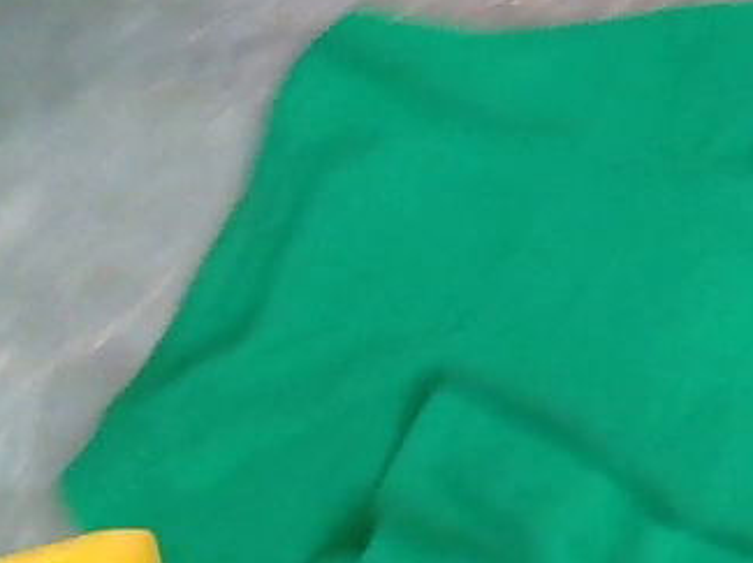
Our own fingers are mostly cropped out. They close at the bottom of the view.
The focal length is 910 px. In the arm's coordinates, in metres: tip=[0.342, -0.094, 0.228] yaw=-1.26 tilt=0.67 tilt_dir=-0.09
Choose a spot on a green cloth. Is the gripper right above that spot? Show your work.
Green cloth: at (503, 425)
Going straight down, the gripper lands at: (310, 421)
Gap right in the picture ≈ 0.064 m
Gap up in the picture ≈ -0.003 m
Picture right, in the arm's axes = (cos(yaw), sin(yaw)) = (cos(-1.26), sin(-1.26)) = (0.306, -0.952)
Picture up, in the arm's axes = (-sin(yaw), cos(yaw)) = (0.952, 0.306)
Move = gap right × picture right + gap up × picture up = 0.064 × (0.306, -0.952) + (-0.003) × (0.952, 0.306) = (0.017, -0.062) m
Goal = tip + move = (0.342, -0.094) + (0.017, -0.062) = (0.359, -0.156) m
Length of the move = √(0.017² + (-0.062)²) = 0.064 m
Lined up (within 0.02 m)? 0.064 ≥ 0.02, so no
